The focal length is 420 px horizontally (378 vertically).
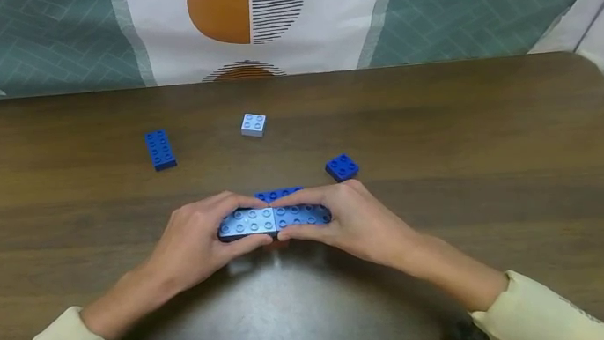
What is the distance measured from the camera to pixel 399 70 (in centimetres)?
70.2

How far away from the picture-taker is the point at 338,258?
538 millimetres

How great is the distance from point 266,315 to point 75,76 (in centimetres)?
48.3

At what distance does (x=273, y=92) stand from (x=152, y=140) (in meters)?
0.215

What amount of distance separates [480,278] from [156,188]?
0.401 m

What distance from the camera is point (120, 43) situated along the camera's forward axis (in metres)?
0.562

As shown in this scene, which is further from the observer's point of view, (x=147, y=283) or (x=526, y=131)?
(x=526, y=131)

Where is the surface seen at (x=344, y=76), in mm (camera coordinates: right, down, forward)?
(67, -169, 691)

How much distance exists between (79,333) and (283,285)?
9.25 inches

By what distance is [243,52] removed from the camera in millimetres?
620

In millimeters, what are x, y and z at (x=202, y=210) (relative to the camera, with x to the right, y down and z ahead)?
(-104, 47, 427)

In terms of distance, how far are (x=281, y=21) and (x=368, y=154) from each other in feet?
0.778

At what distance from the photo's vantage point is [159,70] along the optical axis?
0.621 metres

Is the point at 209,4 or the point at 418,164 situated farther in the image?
the point at 418,164

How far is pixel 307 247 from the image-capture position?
53.8 cm

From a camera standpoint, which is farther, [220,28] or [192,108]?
[192,108]

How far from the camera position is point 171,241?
0.425 m

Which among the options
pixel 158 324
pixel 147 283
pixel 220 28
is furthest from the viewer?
pixel 220 28

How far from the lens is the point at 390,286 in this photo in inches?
20.53

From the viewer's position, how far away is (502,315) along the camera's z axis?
389mm

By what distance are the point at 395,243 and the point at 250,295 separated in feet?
0.641

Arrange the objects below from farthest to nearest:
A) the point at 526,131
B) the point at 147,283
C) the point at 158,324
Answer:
the point at 526,131, the point at 158,324, the point at 147,283

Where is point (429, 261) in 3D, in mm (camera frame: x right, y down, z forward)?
(112, 91, 408)
